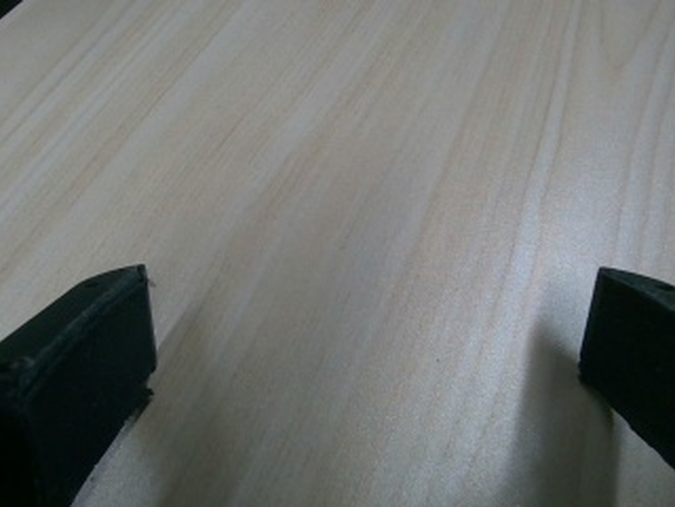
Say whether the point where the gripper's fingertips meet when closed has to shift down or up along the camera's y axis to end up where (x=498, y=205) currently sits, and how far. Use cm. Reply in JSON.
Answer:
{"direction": "up", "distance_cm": 2.0}

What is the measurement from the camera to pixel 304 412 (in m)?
0.098

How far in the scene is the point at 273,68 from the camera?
0.467ft

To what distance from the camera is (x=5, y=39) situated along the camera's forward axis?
0.145 metres

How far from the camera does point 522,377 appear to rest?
0.103m

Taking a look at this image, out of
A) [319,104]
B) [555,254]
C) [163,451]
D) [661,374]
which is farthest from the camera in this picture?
[319,104]

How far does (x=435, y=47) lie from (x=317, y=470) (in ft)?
0.423

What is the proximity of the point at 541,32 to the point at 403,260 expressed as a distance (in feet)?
0.324

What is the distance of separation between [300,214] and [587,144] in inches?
3.35

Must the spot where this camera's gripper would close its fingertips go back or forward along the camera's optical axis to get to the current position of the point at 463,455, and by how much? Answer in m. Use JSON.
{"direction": "back", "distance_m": 0.018}

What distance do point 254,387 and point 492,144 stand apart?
0.304ft

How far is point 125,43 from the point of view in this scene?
0.146 meters

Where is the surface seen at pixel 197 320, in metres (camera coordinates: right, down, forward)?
(-0.033, 0.016, 0.106)

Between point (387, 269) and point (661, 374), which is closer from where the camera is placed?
point (661, 374)

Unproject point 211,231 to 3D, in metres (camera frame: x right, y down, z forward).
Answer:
(-0.032, -0.006, 0.117)

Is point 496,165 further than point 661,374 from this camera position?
Yes

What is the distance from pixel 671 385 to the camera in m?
0.072

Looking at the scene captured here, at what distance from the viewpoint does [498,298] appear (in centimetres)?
11.1

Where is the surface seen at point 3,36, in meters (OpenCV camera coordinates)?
(-0.109, -0.071, 0.146)

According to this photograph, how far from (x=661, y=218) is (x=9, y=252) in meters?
0.169

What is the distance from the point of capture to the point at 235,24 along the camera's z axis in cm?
15.1

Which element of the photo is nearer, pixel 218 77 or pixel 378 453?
pixel 378 453

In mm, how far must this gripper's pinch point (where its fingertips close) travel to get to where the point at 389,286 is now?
6

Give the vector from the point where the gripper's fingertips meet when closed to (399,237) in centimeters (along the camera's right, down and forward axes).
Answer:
(0.9, -1.2, 0.4)

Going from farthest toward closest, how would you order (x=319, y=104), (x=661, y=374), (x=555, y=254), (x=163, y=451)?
(x=319, y=104) > (x=555, y=254) > (x=163, y=451) > (x=661, y=374)

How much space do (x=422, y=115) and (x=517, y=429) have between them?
3.46 inches

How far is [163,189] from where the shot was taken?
0.400 ft
